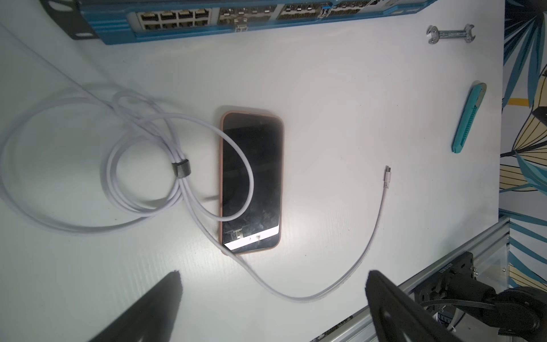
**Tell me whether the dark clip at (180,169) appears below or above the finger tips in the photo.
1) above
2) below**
1)

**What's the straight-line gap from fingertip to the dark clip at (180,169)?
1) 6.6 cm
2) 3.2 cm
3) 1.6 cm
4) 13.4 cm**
4)

